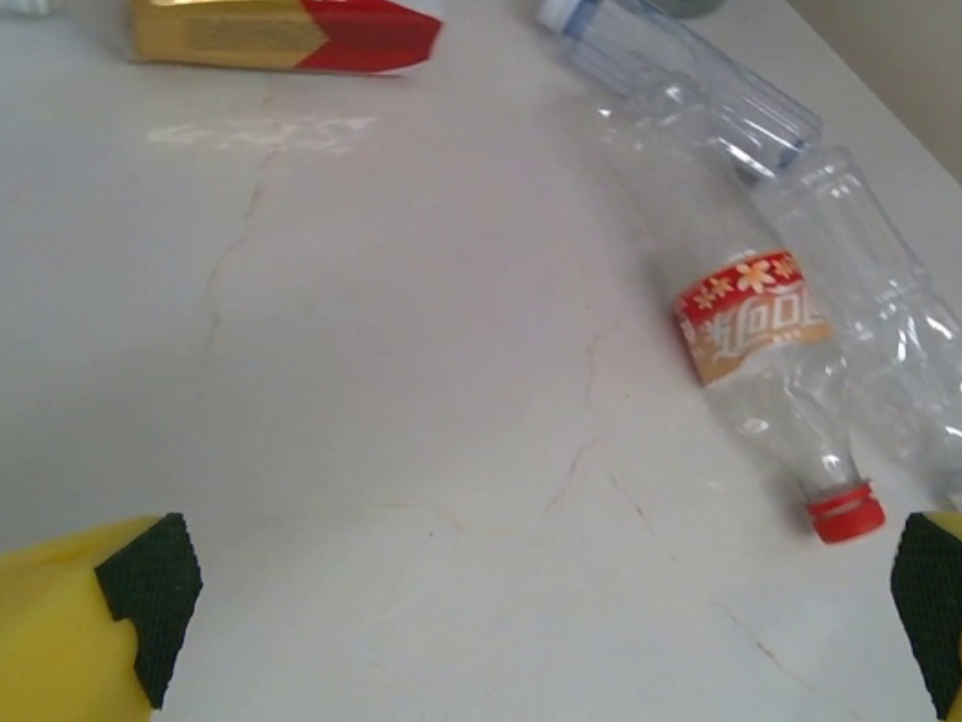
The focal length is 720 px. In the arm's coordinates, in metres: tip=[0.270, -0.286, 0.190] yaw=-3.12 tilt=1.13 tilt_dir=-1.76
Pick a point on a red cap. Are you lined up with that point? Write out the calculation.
Red cap: pixel (851, 513)
Going straight down, the gripper lands at: (318, 698)
Gap right in the picture ~ 0.210 m
Gap up in the picture ~ 0.073 m
Picture right, in the arm's axes = (cos(yaw), sin(yaw)) = (cos(-3.12), sin(-3.12)) = (-1.000, -0.022)
Picture up, in the arm's axes = (-sin(yaw), cos(yaw)) = (0.022, -1.000)
Move = gap right * picture right + gap up * picture up = 0.210 * (-1.000, -0.022) + 0.073 * (0.022, -1.000) = (-0.208, -0.078) m
Target = tip + move = (0.270, -0.286) + (-0.208, -0.078) = (0.062, -0.364) m
Length of the move = sqrt((-0.208)**2 + (-0.078)**2) = 0.222 m
Lined up (within 0.02 m)? 0.222 >= 0.02, so no
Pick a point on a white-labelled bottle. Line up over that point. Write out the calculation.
White-labelled bottle: pixel (768, 359)
Going straight down, the gripper lands at: (318, 698)
Gap right in the picture ~ 0.165 m
Gap up in the picture ~ 0.131 m
Picture right, in the arm's axes = (cos(yaw), sin(yaw)) = (cos(-3.12), sin(-3.12)) = (-1.000, -0.022)
Picture up, in the arm's axes = (-sin(yaw), cos(yaw)) = (0.022, -1.000)
Move = gap right * picture right + gap up * picture up = 0.165 * (-1.000, -0.022) + 0.131 * (0.022, -1.000) = (-0.162, -0.135) m
Target = tip + move = (0.270, -0.286) + (-0.162, -0.135) = (0.108, -0.421) m
Length of the move = sqrt((-0.162)**2 + (-0.135)**2) = 0.211 m
Lined up to begin with (within 0.02 m)? 0.211 >= 0.02, so no
